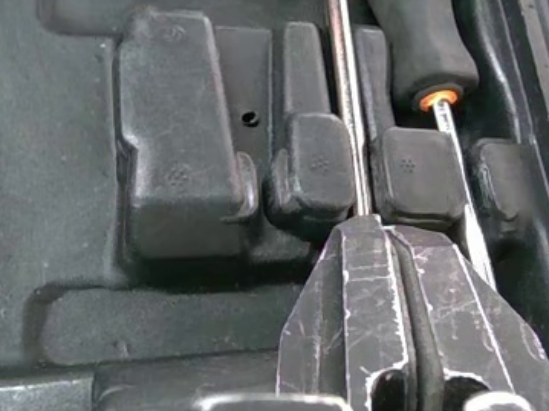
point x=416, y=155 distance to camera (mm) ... 125
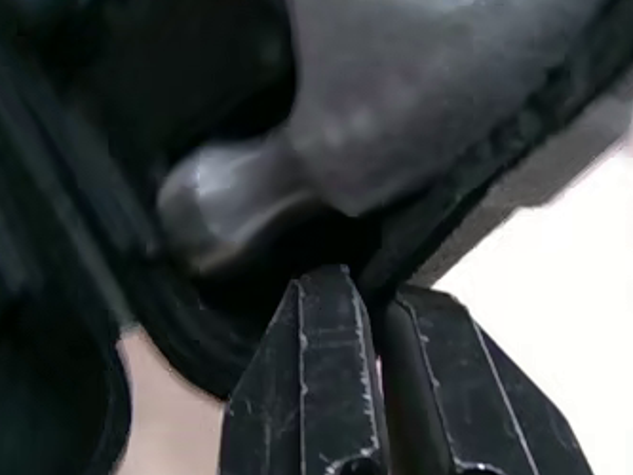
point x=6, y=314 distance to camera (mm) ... 135
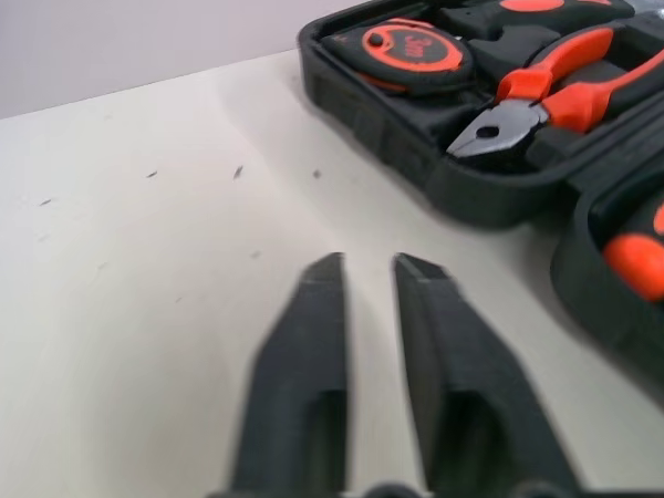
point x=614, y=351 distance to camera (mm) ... 134
